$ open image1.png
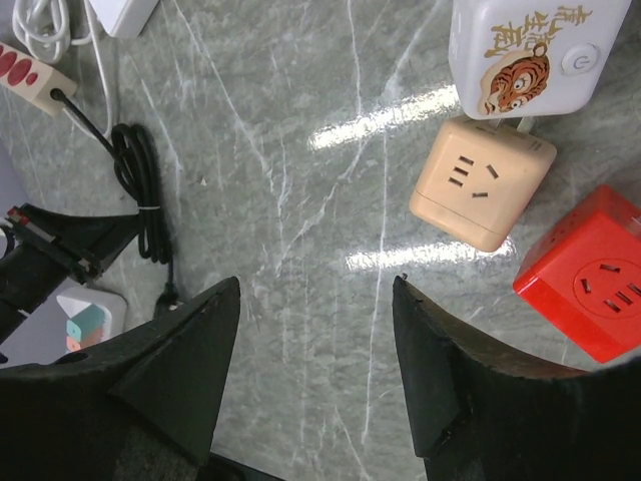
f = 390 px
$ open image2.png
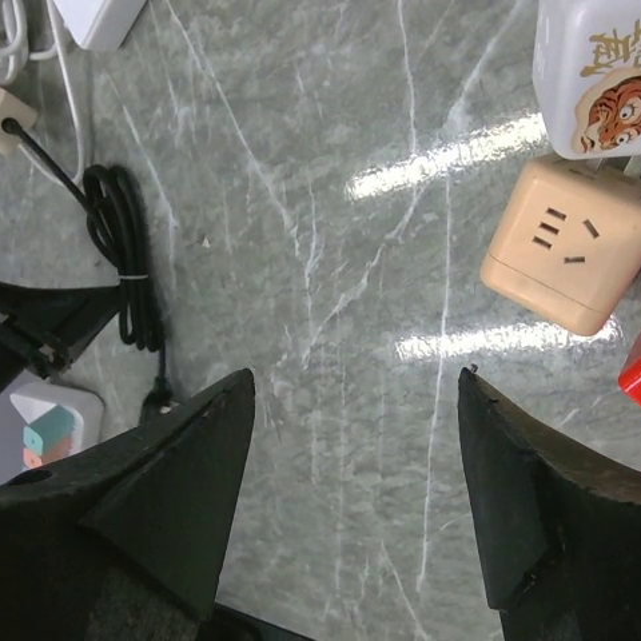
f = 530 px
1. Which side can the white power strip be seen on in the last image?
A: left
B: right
A
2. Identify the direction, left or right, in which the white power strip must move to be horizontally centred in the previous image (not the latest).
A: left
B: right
B
